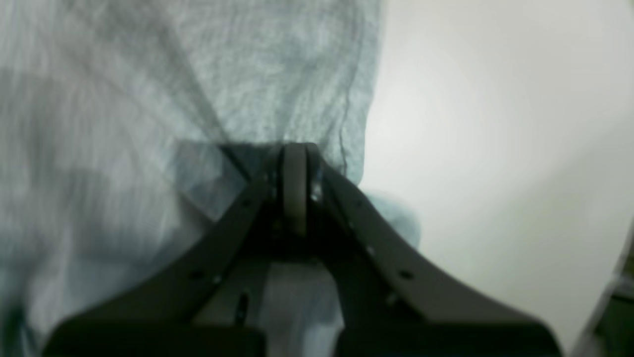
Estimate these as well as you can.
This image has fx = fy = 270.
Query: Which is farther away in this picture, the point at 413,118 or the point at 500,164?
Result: the point at 500,164
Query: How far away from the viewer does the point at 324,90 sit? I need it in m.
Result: approximately 0.111 m
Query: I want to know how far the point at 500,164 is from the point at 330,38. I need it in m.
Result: approximately 0.108 m
